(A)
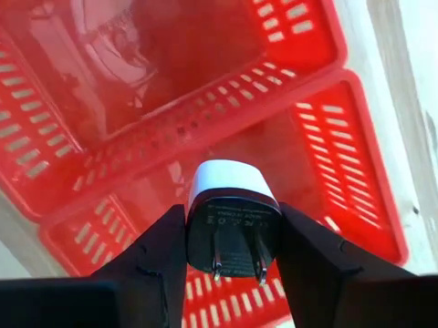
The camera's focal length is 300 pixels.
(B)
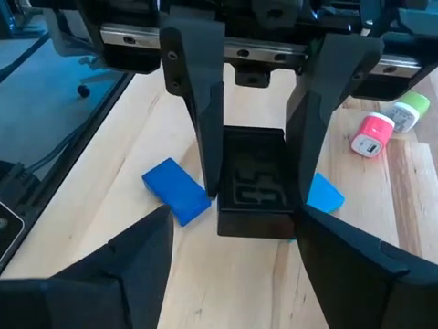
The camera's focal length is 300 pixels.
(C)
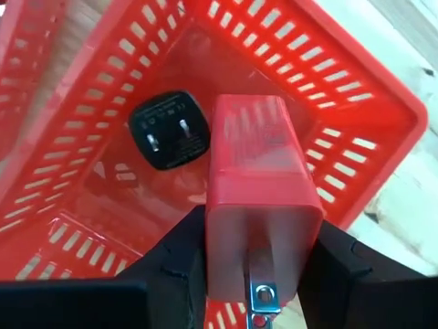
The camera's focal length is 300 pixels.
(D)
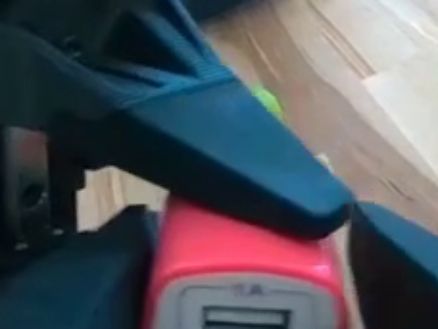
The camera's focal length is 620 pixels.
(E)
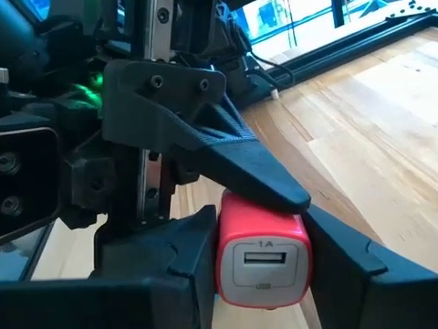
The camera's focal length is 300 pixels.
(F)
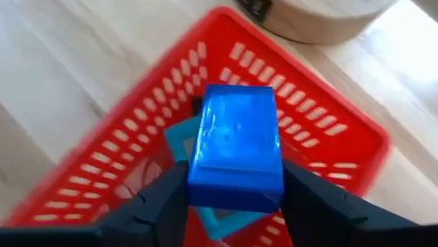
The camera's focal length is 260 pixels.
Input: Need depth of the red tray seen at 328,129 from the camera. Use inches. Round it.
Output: Estimated at 6 inches.
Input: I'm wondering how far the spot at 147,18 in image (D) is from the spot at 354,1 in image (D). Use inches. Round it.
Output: That's roughly 15 inches.
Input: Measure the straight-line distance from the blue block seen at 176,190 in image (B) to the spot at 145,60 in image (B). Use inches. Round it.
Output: Around 5 inches, point to point.
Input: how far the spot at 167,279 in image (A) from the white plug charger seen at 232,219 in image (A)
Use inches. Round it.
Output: approx 1 inch
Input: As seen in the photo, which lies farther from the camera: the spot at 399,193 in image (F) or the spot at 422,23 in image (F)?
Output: The spot at 422,23 in image (F) is the farther one.
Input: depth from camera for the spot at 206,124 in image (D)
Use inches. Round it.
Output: 4 inches, roughly.
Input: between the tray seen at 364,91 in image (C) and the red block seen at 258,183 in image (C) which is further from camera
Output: The tray, it's more distant.
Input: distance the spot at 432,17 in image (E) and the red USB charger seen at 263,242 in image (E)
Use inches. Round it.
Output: Somewhere around 25 inches.
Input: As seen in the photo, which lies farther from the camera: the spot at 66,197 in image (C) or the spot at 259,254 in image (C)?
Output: The spot at 66,197 in image (C), by depth.
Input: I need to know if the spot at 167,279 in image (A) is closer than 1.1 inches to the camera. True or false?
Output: false
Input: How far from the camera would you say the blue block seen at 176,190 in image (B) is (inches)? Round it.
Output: Around 10 inches.
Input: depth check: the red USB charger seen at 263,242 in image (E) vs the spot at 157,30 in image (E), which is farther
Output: Probably the spot at 157,30 in image (E).
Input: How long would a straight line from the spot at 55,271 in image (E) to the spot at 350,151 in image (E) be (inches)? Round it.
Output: That's roughly 16 inches.
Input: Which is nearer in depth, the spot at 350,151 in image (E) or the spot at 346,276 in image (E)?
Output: Going with the spot at 346,276 in image (E).
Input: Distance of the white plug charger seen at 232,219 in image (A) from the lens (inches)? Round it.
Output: Roughly 3 inches from the viewpoint.
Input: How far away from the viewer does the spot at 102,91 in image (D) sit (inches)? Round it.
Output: Roughly 4 inches.
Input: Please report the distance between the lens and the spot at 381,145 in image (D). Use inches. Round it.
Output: 14 inches, roughly.
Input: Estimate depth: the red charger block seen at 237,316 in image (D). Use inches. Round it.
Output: That's 3 inches.
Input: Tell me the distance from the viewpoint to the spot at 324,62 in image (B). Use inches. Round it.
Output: Looks like 5 inches.
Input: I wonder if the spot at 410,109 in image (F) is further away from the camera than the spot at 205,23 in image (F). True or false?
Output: true
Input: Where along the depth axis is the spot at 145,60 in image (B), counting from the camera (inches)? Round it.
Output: I'd estimate 7 inches.
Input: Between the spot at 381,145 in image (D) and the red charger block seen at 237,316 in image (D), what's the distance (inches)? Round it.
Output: 11 inches
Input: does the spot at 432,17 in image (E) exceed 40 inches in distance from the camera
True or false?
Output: false
